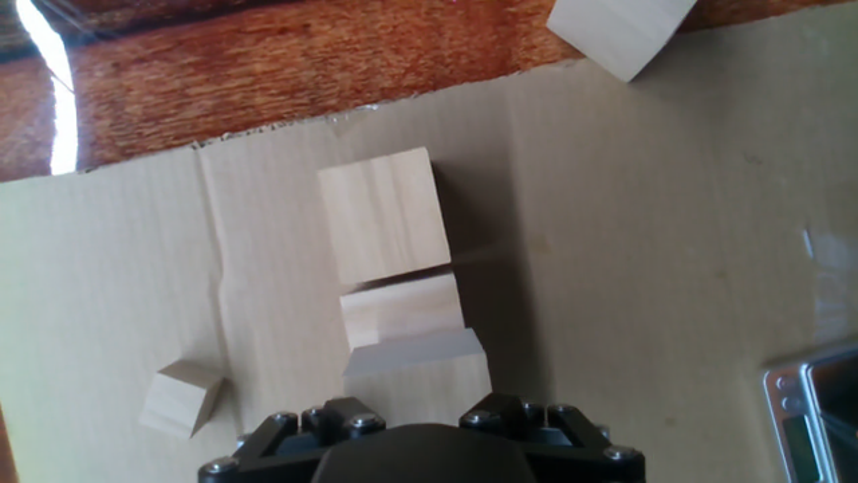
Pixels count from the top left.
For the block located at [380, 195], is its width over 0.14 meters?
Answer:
No.
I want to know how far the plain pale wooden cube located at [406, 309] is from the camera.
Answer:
Roughly 0.309 meters.
